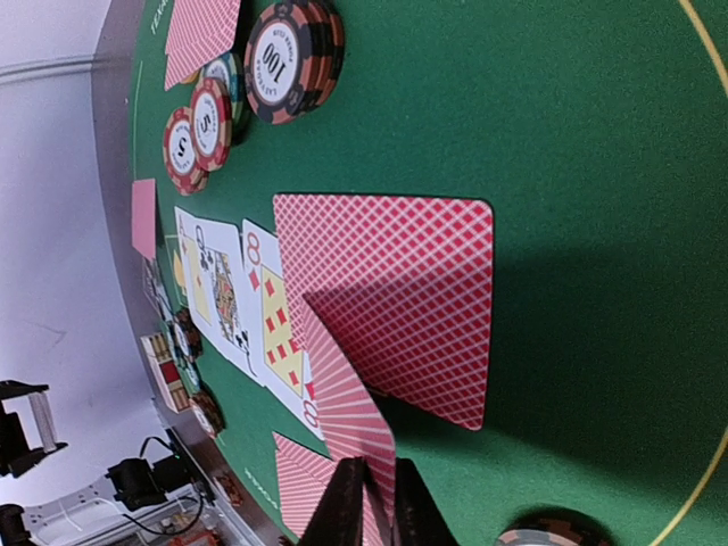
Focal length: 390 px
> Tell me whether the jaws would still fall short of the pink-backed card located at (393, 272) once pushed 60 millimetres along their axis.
no
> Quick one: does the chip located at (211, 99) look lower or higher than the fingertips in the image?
higher
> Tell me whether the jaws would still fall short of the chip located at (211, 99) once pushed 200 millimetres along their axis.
no
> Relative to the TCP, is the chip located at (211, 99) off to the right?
no
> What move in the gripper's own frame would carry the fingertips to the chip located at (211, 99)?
left 65 millimetres, up 95 millimetres, forward 87 millimetres
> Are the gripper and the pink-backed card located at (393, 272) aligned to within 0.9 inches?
no
